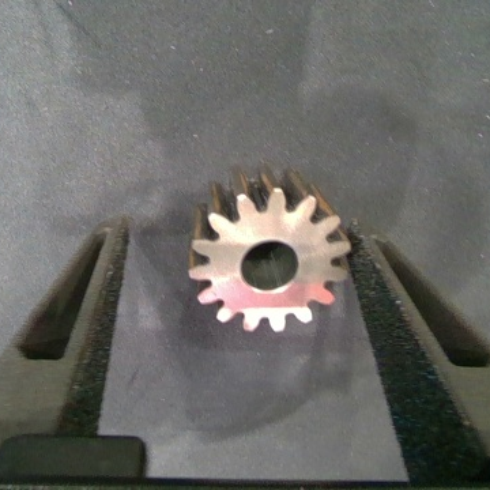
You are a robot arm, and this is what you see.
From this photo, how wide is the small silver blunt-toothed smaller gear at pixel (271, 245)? About 4.0cm across.
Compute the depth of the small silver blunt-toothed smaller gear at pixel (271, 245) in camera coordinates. Roughly 12.3cm from the viewpoint.
